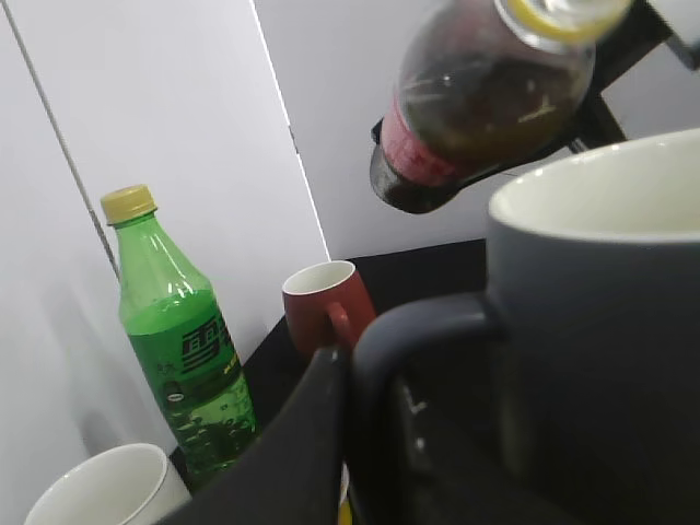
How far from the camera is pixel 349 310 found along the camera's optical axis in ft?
1.601

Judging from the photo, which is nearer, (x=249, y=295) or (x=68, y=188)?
(x=68, y=188)

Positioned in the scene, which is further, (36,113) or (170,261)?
(36,113)

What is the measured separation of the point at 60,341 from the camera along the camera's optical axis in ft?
1.259

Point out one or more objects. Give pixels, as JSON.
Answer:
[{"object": "cup", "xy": [602, 329]}]

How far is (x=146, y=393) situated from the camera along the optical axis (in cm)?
44.5

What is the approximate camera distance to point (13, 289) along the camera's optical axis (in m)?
0.359

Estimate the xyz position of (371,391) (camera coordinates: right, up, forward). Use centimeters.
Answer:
(0.4, -2.6, 9.4)

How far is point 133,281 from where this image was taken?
0.322m

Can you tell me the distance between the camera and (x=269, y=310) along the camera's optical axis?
2.031 feet

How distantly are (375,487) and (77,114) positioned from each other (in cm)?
41.7

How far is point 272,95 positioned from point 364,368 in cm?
65.0

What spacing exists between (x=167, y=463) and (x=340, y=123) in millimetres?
501

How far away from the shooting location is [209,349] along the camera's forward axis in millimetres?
339

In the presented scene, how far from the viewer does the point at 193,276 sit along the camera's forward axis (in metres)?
0.340

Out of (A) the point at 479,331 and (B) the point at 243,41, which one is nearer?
(A) the point at 479,331

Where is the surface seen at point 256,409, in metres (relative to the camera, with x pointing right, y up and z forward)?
(-0.080, -0.142, 0.462)

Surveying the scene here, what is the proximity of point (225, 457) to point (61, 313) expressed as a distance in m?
0.156
